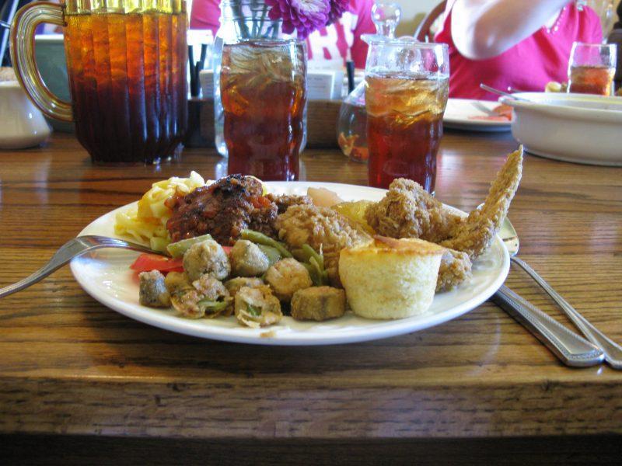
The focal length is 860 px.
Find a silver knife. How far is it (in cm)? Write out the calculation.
Position in the image: (549, 331)
Edges: (495, 293), (596, 364)
Size in the image = sqrt((596 - 495)^2 + (364 - 293)^2) = 123 px
True size ≈ 7.2 cm
Depth = focal length * true size / size in the image = 860 * 7.2 / 123 = 50.3 cm
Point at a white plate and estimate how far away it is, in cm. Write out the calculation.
Position in the image: (288, 331)
Edges: (80, 284), (487, 297)
Size in the image = sqrt((487 - 80)^2 + (297 - 284)^2) = 407 px
True size ≈ 23.2 cm
Depth = focal length * true size / size in the image = 860 * 23.2 / 407 = 49.0 cm
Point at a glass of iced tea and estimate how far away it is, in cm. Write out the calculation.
Position in the image: (404, 109)
Edges: (401, 177), (409, 37)
Size in the image = sqrt((409 - 401)^2 + (177 - 37)^2) = 140 px
True size ≈ 12.7 cm
Depth = focal length * true size / size in the image = 860 * 12.7 / 140 = 78.0 cm
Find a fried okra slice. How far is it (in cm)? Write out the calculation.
Position in the image: (202, 299)
Edges: (171, 301), (230, 297)
Size in the image = sqrt((230 - 171)^2 + (301 - 297)^2) = 59 px
True size ≈ 3.4 cm
Depth = focal length * true size / size in the image = 860 * 3.4 / 59 = 49.6 cm
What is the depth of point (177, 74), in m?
0.928
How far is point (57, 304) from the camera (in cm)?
53.7
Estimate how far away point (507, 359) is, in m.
0.487
